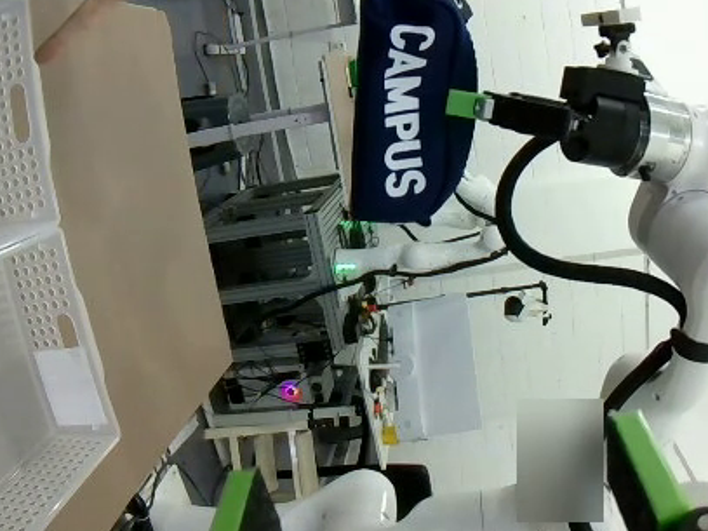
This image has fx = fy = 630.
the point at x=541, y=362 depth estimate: 4.42 m
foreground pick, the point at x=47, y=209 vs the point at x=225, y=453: the point at x=47, y=209
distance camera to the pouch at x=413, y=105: 0.51 m
